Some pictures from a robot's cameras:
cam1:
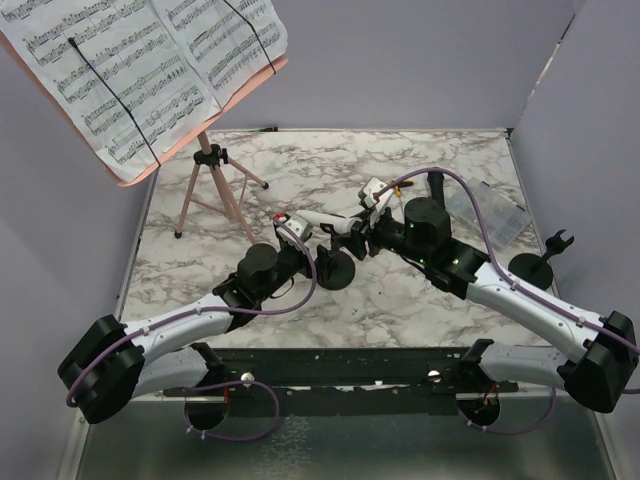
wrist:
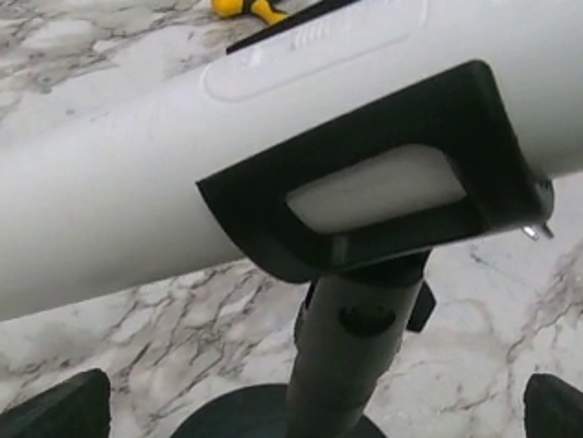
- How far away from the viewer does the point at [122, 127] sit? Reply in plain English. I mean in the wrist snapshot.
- The point at [122, 127] sits 12 cm from the camera.
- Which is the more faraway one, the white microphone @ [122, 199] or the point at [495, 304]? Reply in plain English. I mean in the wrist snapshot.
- Measured from the camera, the farther of the white microphone @ [122, 199] and the point at [495, 304] is the point at [495, 304].
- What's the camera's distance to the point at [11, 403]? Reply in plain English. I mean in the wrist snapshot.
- The camera is separated from the point at [11, 403] by 31 cm.
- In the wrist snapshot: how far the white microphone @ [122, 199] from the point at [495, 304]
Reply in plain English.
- The white microphone @ [122, 199] and the point at [495, 304] sit about 29 cm from each other.
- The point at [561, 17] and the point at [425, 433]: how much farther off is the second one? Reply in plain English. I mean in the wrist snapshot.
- The depth gap between the point at [561, 17] and the farther point at [425, 433] is 23 cm.
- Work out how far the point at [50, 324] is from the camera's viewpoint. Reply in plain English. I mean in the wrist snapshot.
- From the lens, the point at [50, 324] is about 33 cm away.
